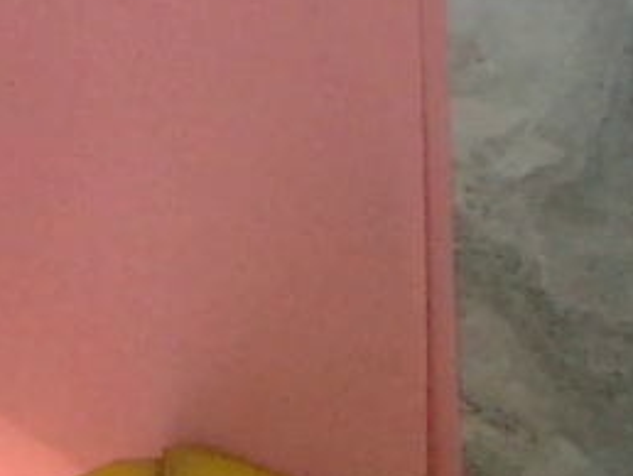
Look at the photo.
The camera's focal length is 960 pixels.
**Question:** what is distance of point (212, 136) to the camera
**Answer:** I'd estimate 0.079 m.

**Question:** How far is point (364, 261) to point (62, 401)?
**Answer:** Approximately 0.043 m.

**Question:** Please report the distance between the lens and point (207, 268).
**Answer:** Its depth is about 0.084 m.

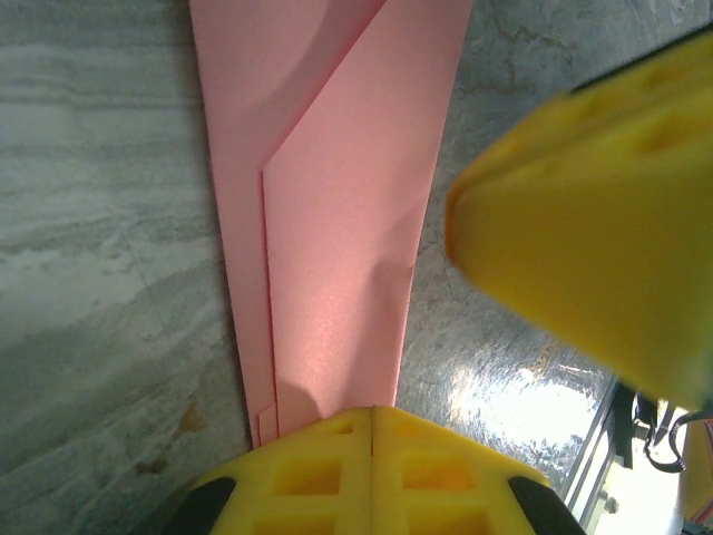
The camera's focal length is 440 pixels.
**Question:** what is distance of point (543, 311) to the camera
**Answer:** I'd estimate 0.064 m.

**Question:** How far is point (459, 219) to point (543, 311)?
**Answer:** Approximately 0.019 m.

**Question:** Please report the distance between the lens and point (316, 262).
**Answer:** Its depth is about 0.082 m.

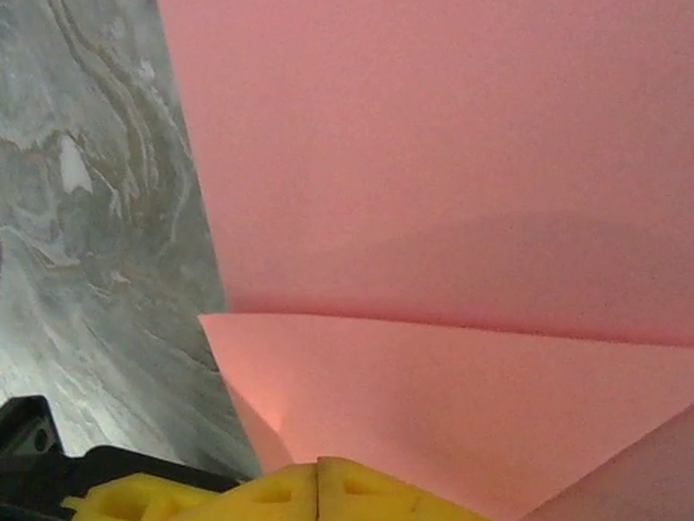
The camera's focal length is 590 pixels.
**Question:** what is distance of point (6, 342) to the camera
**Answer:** I'd estimate 0.274 m.

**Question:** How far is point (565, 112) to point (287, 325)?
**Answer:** Approximately 0.067 m.

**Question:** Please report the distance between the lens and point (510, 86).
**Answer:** Its depth is about 0.078 m.

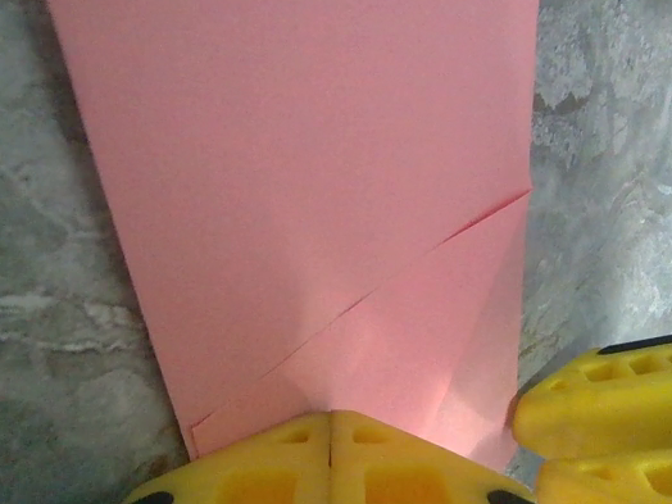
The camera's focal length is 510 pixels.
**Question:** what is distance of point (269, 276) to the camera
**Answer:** I'd estimate 0.074 m.

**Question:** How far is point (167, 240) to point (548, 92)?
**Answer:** Approximately 0.101 m.

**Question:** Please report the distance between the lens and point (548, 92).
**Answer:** Its depth is about 0.122 m.

